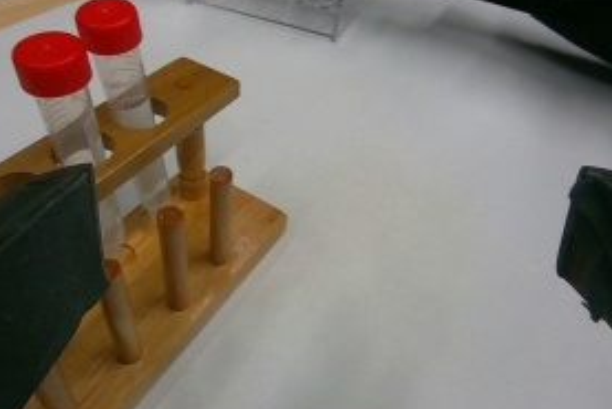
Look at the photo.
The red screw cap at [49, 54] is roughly 2 centimetres across.
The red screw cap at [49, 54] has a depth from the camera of 14 centimetres.
